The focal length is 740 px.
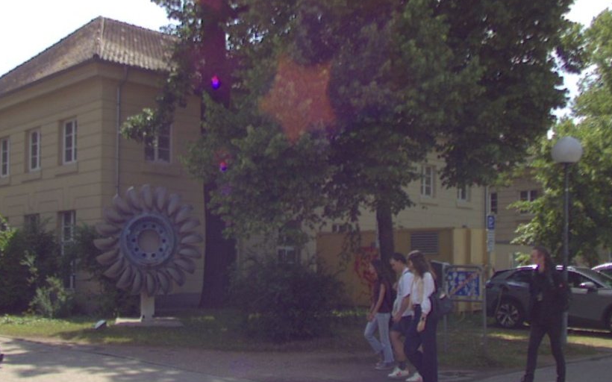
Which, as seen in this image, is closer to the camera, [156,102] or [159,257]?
[159,257]

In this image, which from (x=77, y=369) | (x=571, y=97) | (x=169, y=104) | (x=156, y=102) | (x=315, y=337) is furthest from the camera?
(x=156, y=102)

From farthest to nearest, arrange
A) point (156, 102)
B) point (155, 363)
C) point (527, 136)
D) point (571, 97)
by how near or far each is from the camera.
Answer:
point (156, 102), point (527, 136), point (571, 97), point (155, 363)

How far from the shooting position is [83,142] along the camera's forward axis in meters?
24.3

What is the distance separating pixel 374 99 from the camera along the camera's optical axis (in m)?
13.2

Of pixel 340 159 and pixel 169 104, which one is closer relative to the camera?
pixel 340 159

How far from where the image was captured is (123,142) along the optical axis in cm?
2426

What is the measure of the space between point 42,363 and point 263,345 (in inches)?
161

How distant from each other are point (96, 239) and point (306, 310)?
8.14 meters

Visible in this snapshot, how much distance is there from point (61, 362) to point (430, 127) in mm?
7428

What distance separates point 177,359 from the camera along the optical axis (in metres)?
11.7

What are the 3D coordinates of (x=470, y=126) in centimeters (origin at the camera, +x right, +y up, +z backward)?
(310, 117, -1481)

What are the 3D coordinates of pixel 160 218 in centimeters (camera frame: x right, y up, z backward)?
(-330, -60, -1651)

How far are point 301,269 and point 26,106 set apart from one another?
17.4 metres

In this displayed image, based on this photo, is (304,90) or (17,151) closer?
(304,90)

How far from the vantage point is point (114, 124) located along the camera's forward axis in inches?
946

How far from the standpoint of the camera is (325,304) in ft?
46.2

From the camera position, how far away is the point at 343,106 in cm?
1585

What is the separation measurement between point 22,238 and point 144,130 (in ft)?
16.5

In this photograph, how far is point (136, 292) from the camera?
1923 centimetres

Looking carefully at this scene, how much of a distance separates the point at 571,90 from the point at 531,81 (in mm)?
747

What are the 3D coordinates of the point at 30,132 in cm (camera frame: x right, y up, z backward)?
(-1043, 217, -2748)

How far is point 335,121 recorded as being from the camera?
1382 centimetres
